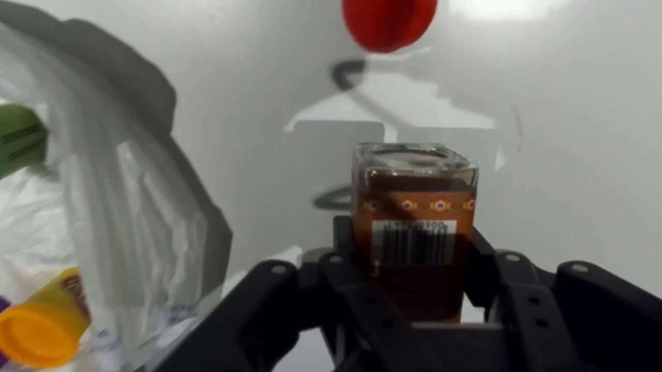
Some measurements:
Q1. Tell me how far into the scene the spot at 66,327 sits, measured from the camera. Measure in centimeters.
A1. Around 24.0 cm.

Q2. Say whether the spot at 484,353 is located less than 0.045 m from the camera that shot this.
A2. no

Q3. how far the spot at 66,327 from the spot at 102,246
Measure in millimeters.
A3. Approximately 74 mm.

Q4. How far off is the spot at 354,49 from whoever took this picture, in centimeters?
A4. The depth is 21.1 cm.

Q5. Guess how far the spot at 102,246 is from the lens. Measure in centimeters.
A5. Around 21.2 cm.

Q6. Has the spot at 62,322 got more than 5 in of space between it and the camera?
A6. yes

